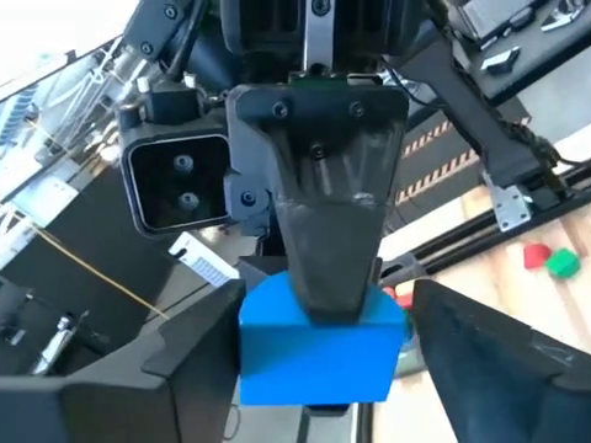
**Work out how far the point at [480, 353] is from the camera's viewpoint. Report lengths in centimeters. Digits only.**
7.4

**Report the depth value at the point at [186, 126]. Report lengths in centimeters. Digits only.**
16.9

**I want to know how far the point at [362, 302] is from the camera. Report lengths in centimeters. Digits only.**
9.2

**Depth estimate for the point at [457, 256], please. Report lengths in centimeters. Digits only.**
72.4

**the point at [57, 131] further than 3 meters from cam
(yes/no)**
Yes.

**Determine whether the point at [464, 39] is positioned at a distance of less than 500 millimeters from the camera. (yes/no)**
No.

